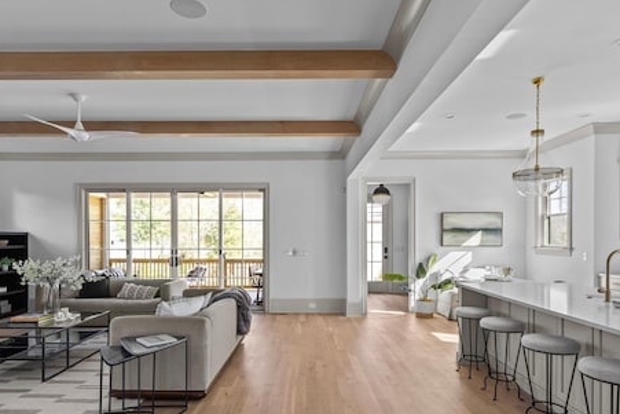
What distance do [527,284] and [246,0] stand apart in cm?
367

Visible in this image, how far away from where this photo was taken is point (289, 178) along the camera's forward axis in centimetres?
770

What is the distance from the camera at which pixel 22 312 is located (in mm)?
7296

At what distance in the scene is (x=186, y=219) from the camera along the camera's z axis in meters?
7.71

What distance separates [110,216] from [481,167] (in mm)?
6615

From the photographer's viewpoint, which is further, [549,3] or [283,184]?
[283,184]

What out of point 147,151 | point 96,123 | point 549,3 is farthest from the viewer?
point 147,151

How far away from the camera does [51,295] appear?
4.50 metres

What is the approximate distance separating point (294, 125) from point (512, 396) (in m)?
4.01

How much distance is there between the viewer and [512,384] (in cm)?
386

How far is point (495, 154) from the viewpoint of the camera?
24.5ft

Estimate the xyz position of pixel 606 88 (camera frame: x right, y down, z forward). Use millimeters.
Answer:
(2887, -1137, 4354)

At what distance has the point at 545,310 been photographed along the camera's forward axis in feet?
9.50

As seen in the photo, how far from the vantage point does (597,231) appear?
5.73m

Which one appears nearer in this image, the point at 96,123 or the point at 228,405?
the point at 228,405

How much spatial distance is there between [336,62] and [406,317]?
15.9 feet

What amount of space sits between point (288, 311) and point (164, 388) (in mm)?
4148

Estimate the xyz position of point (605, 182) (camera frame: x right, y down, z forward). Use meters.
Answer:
(3.88, -0.31, 5.79)

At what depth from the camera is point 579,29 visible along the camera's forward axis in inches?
121

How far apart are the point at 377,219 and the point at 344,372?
6.61m

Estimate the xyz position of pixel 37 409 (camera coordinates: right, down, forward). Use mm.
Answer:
(-2116, 1572, 3215)

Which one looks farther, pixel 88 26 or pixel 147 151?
pixel 147 151

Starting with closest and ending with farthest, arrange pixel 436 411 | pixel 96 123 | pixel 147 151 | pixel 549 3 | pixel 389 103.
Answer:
pixel 549 3, pixel 436 411, pixel 389 103, pixel 96 123, pixel 147 151
